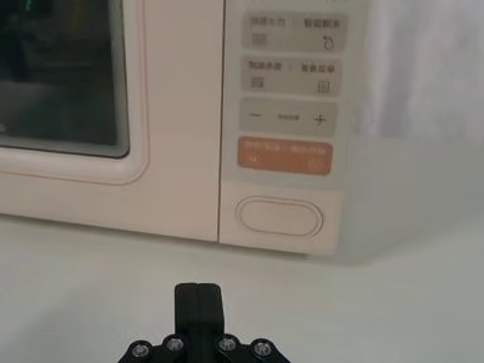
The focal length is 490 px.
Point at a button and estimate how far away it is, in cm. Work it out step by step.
Location: (281, 216)
Edges: (236, 212), (323, 221)
Span in the image = √((323 − 236)² + (221 − 212)²) = 87 px
True span ≈ 5.7 cm
Distance = focal length × true span ÷ span in the image = 490 × 5.7 ÷ 87 = 32.1 cm
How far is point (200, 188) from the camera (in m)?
0.334
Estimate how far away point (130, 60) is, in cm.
31.1
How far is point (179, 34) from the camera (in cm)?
29.4
